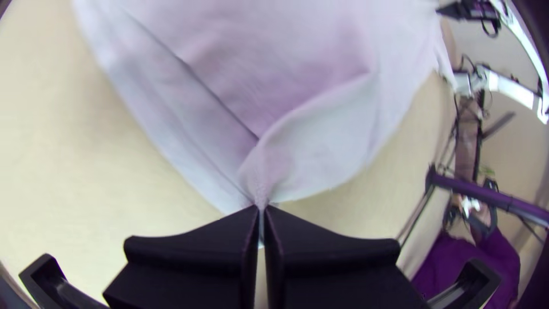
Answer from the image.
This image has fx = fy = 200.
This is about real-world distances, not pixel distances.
If I drew a straight line from the spot at pixel <330, 54> to the spot at pixel <290, 185>, how long would it be?
Answer:
about 11.9 centimeters
What's the depth of the spot at pixel <330, 54> in this frame?
Answer:
about 15.0 centimeters
What's the z-distance of the spot at pixel <311, 150> from the camera?
Answer:
about 15.0 centimeters
Nearer to camera: the spot at pixel <290, 185>, or the spot at pixel <418, 203>?
Answer:
the spot at pixel <290, 185>
Estimate the distance from the camera to the spot at pixel <392, 137>.
Answer:
about 19.2 centimeters
Please compare the spot at pixel <230, 129> and the spot at pixel <384, 229> and say which is nearer to the camera.
Answer:
the spot at pixel <230, 129>
